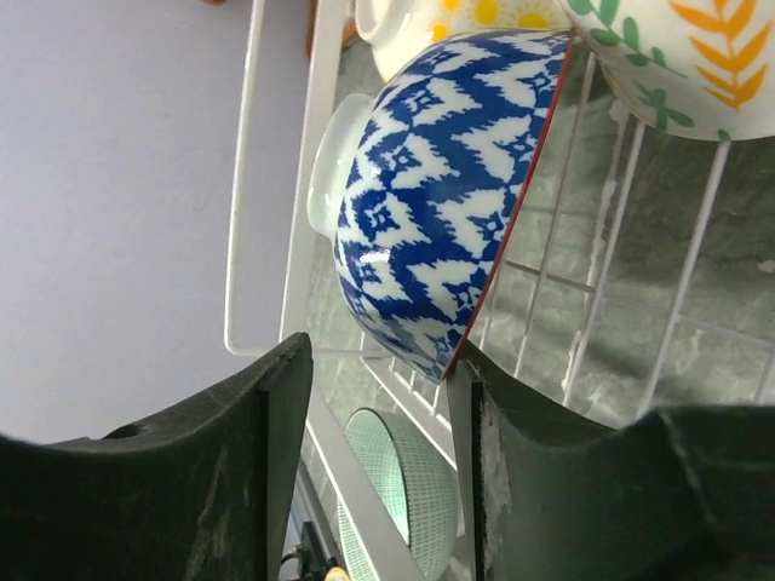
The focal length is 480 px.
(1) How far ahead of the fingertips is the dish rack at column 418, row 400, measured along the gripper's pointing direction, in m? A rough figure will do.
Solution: Around 0.03 m.
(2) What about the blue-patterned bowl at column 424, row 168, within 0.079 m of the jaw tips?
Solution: Yes.
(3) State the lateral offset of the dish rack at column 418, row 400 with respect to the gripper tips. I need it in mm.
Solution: 14 mm to the right.
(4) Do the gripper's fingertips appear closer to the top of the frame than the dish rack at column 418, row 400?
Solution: Yes.
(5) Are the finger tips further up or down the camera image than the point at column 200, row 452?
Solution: Up.
